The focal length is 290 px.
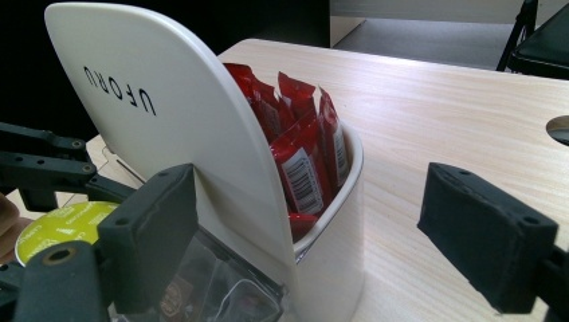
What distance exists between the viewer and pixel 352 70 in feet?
1.41

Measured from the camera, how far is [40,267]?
1.81 inches

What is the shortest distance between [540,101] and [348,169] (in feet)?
0.98

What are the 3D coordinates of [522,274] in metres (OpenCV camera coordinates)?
(0.054, 0.026, 0.066)

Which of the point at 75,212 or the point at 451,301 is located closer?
the point at 75,212

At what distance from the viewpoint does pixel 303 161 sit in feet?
0.38

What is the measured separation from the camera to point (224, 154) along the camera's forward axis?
0.223ft

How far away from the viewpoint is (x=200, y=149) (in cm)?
7.5

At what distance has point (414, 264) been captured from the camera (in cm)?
21.8

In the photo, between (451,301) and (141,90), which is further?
(451,301)

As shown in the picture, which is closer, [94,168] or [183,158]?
[183,158]

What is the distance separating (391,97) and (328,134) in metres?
0.28

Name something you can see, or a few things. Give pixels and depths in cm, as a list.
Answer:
- white lid (175, 114): 7.4 cm

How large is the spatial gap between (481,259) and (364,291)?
155 millimetres

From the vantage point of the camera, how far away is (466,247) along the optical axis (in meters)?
0.08

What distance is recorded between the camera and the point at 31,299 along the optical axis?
40 mm

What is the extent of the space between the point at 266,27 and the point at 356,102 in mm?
916

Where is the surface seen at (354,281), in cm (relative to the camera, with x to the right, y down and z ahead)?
(4.4, 7.5, 18.0)
